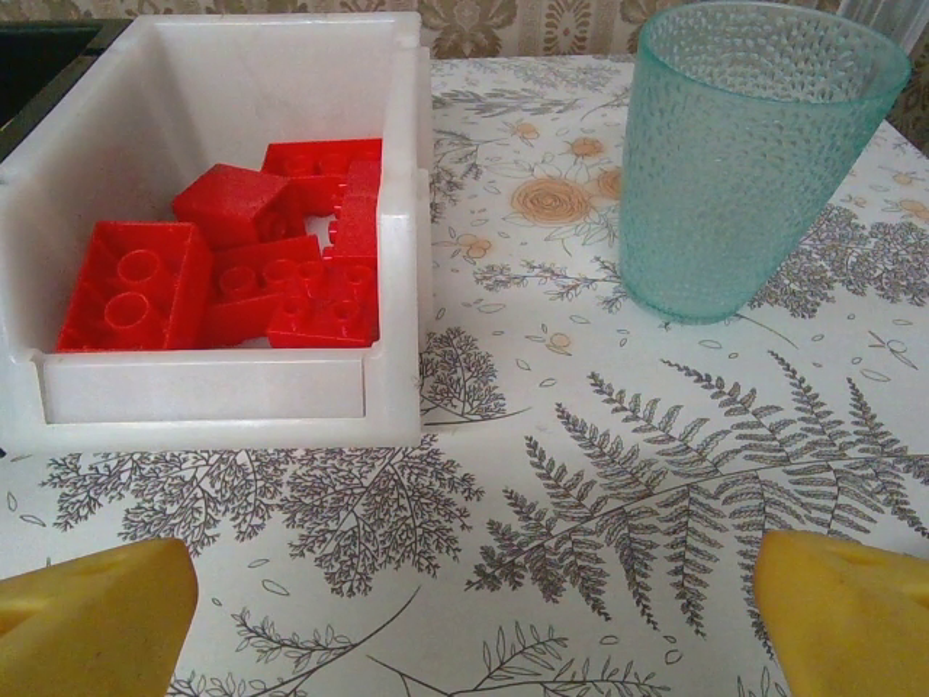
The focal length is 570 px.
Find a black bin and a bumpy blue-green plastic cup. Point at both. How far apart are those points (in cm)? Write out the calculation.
Black bin: pixel (31, 67), depth: about 24.2 cm
Bumpy blue-green plastic cup: pixel (749, 153), depth: about 16.0 cm
Difference across the image: about 27.7 cm
Depth difference = 24.2 - 16.0 = 8.2 cm
Straight-line distance = sqrt(difference across the image^2 + depth difference^2) = sqrt(27.7^2 + 8.2^2) = 28.9 cm
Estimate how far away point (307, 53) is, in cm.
24.2
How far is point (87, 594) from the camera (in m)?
0.070
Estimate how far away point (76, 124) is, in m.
0.182
